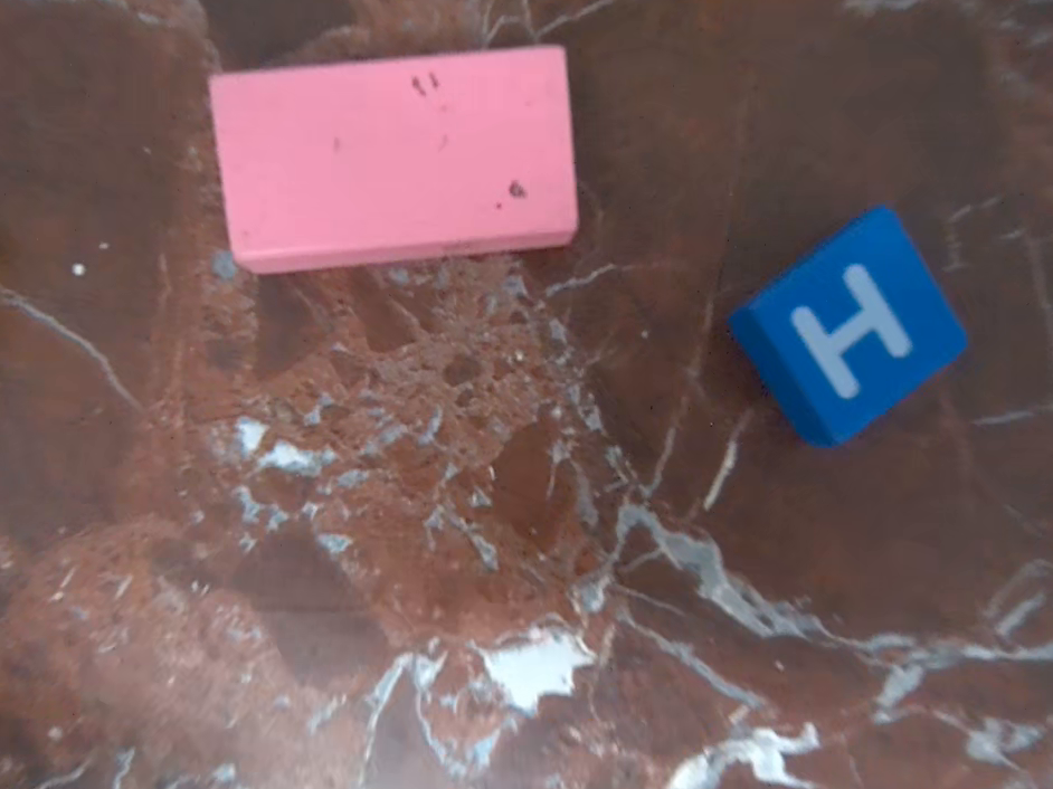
### Tapping the blue cube located at (847, 334) on its left edge sends it which way, away from the centre or toward the centre of the image?
A) away from the centre B) toward the centre
A

### After img = np.flipud(img), which side of the blue cube located at (847, 334) is the pink block located at (407, 157) on, left or right?
A) right B) left
B

### Tearing strips off a print of this image starting at its top, which of the pink block located at (407, 157) or the blue cube located at (847, 334) is torn away first?
A) the blue cube B) the pink block
B

